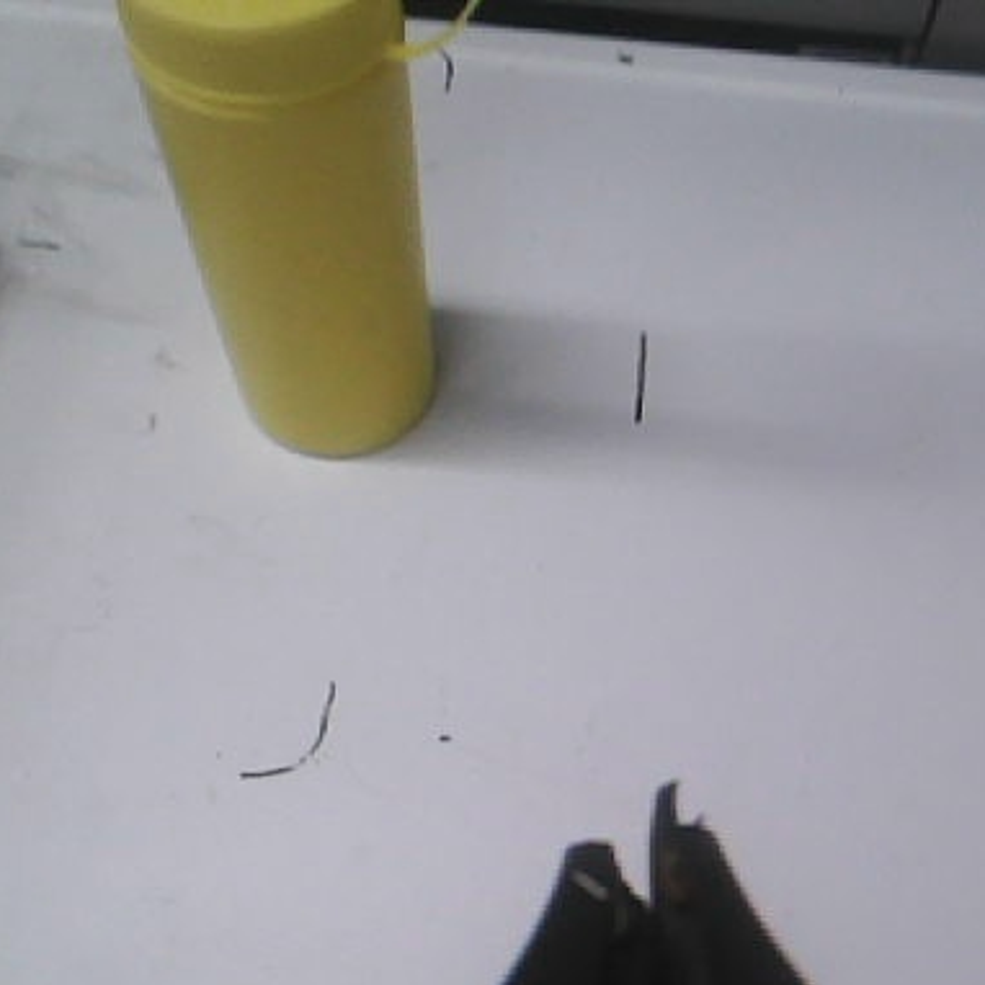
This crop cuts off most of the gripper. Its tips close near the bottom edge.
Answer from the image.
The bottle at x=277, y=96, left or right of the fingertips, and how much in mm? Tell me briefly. Looks like 80 mm left.
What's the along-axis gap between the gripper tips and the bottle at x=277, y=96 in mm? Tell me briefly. Around 200 mm to go.
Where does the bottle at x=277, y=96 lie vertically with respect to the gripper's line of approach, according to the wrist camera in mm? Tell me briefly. Jog 74 mm up.
